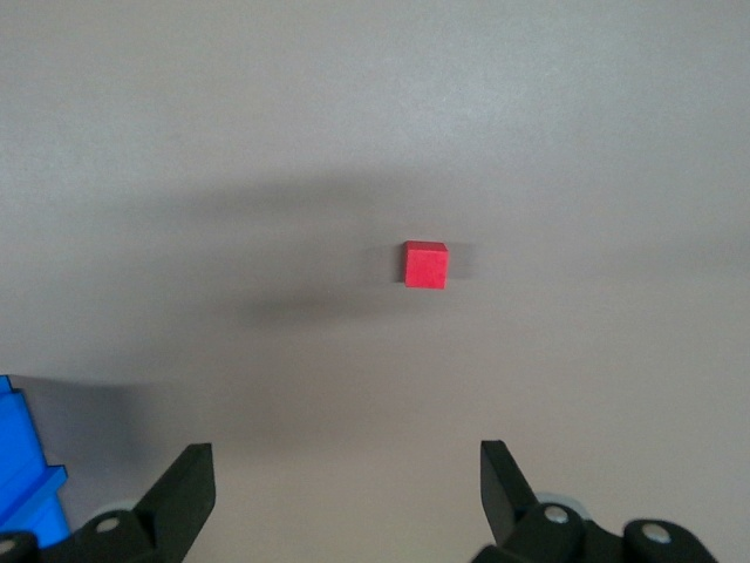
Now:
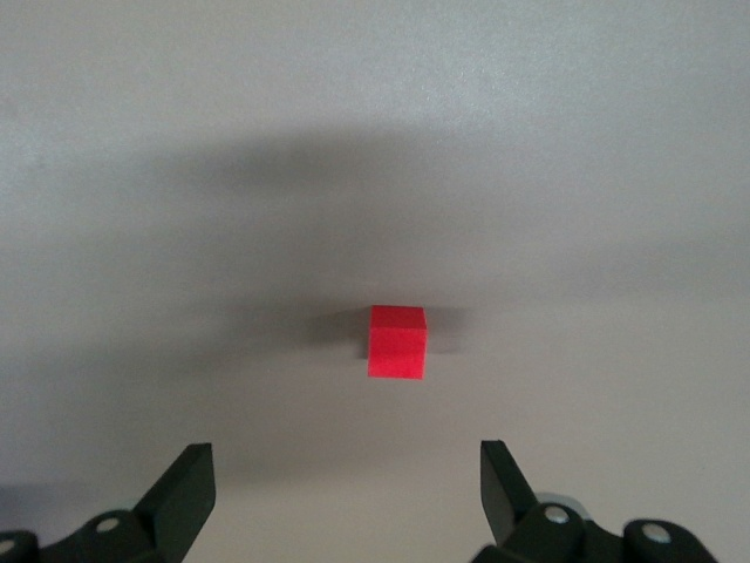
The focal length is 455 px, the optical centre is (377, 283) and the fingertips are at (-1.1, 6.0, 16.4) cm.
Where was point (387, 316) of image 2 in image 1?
[417, 244]
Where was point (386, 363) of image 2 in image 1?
[417, 276]
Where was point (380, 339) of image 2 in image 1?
[412, 258]
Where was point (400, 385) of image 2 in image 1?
[428, 294]
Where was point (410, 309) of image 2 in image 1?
[435, 243]
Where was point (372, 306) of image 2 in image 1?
[405, 241]
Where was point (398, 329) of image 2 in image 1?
[426, 251]
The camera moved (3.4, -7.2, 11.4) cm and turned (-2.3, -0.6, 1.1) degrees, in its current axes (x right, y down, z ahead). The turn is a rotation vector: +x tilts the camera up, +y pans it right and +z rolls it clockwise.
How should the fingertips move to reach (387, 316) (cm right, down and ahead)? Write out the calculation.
Same point in image 1: (417, 244)
Lens distortion: small
With the camera's turn undone = (417, 244) rotated by (2.3, 0.6, -1.1) degrees = (421, 225)
Shift in y = 225 − 316 = -91 px
Pixels from centre = 225 − 283 = -58 px
Depth = (focal length × move down − pixels from centre × move ahead) ÷ shift = (455 × (-7.2) − (-58) × 11.4) ÷ (-91) = (-3276 − (-661.2)) ÷ (-91) = -2614.8 ÷ (-91) = 28.7 cm
Right of the camera = (x − centre x) × depth ÷ focal length = (387 − 377) × 28.7 ÷ 455 = 0.6 cm
Down from the camera = (y − centre y) × depth ÷ focal length = (316 − 283) × 28.7 ÷ 455 = 2.1 cm
Offset = (right, down, depth) − fingertips = (0.6, 2.1, 28.7) − (-1.1, 6.0, 16.4) = (1.7, -3.9, 12.3) cm
Between the fingers? no
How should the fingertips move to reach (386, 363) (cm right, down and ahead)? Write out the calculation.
Same point in image 1: (417, 276)
Lens distortion: small
With the camera's turn undone = (417, 276) rotated by (2.3, 0.6, -1.1) degrees = (422, 257)
Shift in y = 257 − 363 = -106 px
Pixels from centre = 257 − 283 = -26 px
Depth = (focal length × move down − pixels from centre × move ahead) ÷ shift = (455 × (-7.2) − (-26) × 11.4) ÷ (-106) = (-3276 − (-296.4)) ÷ (-106) = -2979.6 ÷ (-106) = 28.1 cm
Right of the camera = (x − centre x) × depth ÷ focal length = (386 − 377) × 28.1 ÷ 455 = 0.6 cm
Down from the camera = (y − centre y) × depth ÷ focal length = (363 − 283) × 28.1 ÷ 455 = 4.9 cm
Offset = (right, down, depth) − fingertips = (0.6, 4.9, 28.1) − (-1.1, 6.0, 16.4) = (1.7, -1.1, 11.7) cm
Between the fingers? no
